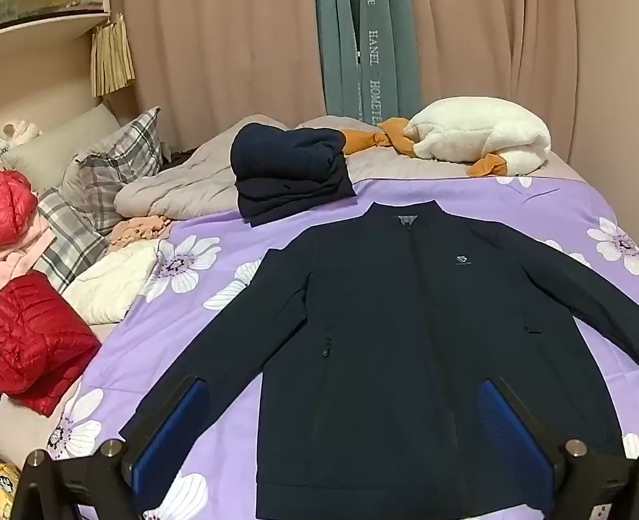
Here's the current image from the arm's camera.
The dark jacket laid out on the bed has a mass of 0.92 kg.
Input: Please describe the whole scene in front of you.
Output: You are facing a bed covered with a purple floral sheet, with a dark zip-up jacket laid out flat on it and a stack of folded dark clothes behind it. Plaid pillows and puffy red items lie on the left, and a white plush toy with orange parts rests at the back right. Beige and teal curtains hang behind the bed.
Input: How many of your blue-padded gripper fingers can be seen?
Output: Two fingers
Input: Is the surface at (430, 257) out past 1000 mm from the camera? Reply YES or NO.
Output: NO
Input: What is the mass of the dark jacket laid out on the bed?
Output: 0.92 kg
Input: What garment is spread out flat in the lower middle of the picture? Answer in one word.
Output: Jacket
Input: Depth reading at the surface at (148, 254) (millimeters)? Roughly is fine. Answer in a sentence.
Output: Its depth is about 721 mm.
